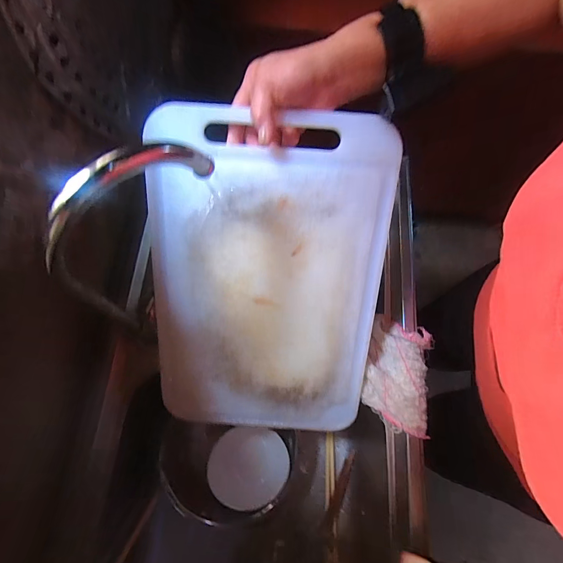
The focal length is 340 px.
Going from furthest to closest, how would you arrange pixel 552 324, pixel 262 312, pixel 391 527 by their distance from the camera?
pixel 391 527, pixel 262 312, pixel 552 324

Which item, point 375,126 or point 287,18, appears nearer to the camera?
point 375,126

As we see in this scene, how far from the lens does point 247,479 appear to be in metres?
0.542

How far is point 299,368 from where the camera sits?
462 mm

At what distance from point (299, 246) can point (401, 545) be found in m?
0.489

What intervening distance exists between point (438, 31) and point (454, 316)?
1.710 feet

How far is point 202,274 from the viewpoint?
0.425 metres

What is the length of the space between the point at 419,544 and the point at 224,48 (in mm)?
887

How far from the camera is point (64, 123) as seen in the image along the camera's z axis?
36.7cm

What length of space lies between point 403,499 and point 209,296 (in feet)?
1.546

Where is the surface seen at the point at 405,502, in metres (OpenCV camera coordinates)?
(0.206, 0.367, 0.563)

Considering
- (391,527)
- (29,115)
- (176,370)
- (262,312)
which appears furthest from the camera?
(391,527)

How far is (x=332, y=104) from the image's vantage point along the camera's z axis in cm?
35.3

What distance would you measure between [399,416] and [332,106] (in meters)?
0.386

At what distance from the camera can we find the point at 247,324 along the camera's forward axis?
0.442 meters

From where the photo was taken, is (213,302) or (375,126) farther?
(213,302)

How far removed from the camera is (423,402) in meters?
0.453

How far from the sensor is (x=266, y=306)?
0.431 meters

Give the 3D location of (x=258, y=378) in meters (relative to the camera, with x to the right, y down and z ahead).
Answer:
(-0.032, 0.135, 0.472)

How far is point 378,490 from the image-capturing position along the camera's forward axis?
56.8 cm

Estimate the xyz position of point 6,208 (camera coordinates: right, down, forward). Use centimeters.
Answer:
(-24.9, -6.6, 30.7)

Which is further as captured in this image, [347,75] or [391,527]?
[391,527]

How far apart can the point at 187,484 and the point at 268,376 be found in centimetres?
22.4
